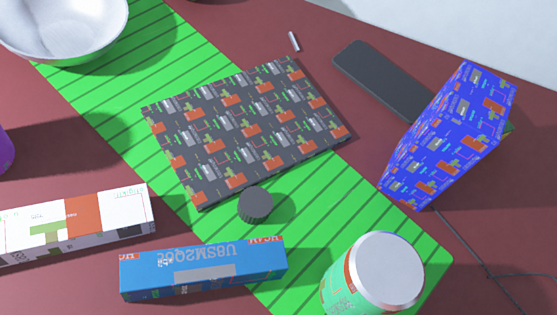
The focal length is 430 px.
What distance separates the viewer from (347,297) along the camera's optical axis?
406 millimetres

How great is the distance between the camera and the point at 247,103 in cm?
58.2

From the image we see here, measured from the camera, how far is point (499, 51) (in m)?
0.975

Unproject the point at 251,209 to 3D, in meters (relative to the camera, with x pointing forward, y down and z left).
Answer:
(0.492, 0.059, 0.030)

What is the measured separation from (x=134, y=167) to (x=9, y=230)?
14.4cm

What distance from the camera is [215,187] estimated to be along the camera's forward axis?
0.511 metres

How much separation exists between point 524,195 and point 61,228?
58.7 centimetres

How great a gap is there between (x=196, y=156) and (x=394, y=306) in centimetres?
28.3

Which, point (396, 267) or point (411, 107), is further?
point (411, 107)

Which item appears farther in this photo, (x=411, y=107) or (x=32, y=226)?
(x=411, y=107)

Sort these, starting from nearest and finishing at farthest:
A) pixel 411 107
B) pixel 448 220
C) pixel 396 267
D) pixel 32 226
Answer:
pixel 396 267 < pixel 32 226 < pixel 448 220 < pixel 411 107

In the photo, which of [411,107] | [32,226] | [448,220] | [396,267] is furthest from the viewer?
[411,107]

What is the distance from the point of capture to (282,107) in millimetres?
589

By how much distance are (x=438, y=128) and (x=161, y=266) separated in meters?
0.308

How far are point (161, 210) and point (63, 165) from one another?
0.127 m

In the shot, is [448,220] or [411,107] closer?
[448,220]

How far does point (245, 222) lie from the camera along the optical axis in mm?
504

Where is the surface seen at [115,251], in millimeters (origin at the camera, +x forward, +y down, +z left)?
(464, 100, 175)

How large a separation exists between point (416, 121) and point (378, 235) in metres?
0.206

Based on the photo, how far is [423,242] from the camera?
1.762 ft

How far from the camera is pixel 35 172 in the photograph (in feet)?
1.608

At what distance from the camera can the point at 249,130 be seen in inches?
22.05

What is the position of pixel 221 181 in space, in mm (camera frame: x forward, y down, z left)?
(516, 29, 68)
